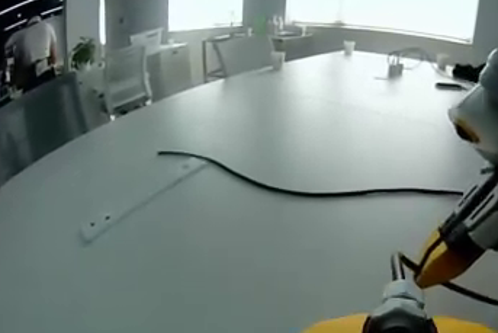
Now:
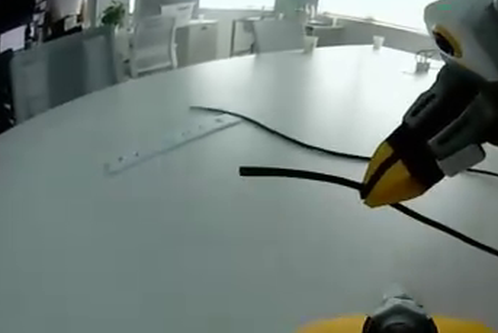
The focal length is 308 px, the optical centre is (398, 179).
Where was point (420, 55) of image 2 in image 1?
[392, 57]
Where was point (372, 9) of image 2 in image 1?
[340, 14]
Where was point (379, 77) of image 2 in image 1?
[352, 88]
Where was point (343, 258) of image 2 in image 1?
[322, 315]
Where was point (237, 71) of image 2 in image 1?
[207, 102]
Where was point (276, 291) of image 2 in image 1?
out of view
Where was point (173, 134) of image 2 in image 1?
[143, 187]
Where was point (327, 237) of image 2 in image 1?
[304, 293]
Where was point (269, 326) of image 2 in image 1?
out of view
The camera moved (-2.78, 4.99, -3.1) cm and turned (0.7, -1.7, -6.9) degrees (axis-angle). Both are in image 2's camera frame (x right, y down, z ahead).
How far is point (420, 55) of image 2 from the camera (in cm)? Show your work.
Same point in image 1: (392, 57)
Lens distortion: too large to triangulate
Estimated depth: about 168.6 cm
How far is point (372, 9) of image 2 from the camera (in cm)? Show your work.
Same point in image 1: (340, 14)
Lens distortion: too large to triangulate
Estimated depth: about 261.8 cm
